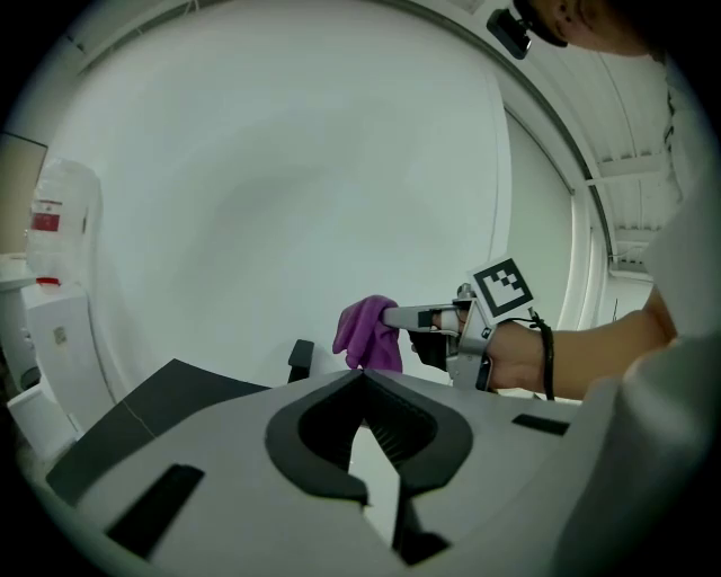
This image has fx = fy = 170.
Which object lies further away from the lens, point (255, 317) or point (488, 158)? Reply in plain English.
The farther one is point (488, 158).
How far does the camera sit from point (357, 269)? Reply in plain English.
16.7 inches.
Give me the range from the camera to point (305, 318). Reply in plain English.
Looks like 16.0 inches.
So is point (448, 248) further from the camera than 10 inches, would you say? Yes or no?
yes
